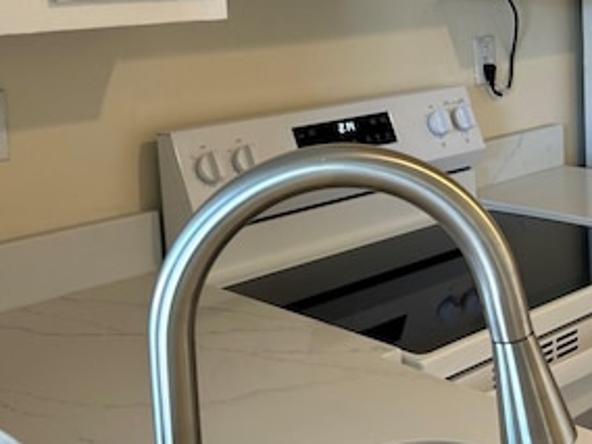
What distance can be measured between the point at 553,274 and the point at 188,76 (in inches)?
29.9

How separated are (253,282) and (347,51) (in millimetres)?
561

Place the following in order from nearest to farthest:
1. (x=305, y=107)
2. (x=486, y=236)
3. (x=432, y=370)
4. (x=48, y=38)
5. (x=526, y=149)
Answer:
1. (x=486, y=236)
2. (x=432, y=370)
3. (x=48, y=38)
4. (x=305, y=107)
5. (x=526, y=149)

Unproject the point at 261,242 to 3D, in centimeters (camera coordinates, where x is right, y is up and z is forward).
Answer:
(-6, -4, 191)

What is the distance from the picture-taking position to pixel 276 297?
177 cm

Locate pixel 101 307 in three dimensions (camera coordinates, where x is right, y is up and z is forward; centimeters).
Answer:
(-31, -13, 170)

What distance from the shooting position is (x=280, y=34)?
6.58 ft

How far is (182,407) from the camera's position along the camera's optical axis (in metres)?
0.73

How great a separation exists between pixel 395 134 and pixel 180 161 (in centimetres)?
50

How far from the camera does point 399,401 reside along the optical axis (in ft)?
4.08

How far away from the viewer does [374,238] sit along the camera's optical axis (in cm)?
206

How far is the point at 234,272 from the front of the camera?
6.12 ft

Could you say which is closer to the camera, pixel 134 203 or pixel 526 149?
pixel 134 203

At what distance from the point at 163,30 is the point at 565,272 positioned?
33.3 inches

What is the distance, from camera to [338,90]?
6.92ft

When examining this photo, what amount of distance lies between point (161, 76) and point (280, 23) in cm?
28

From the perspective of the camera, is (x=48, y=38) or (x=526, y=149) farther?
(x=526, y=149)

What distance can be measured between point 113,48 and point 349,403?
0.84 m

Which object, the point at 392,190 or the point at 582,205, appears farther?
the point at 582,205

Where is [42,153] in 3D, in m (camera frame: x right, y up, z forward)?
(-0.42, 0.12, 1.74)

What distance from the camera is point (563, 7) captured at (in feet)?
8.38

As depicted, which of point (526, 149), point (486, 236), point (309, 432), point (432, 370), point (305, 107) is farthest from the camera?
point (526, 149)

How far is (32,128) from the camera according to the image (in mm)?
1729
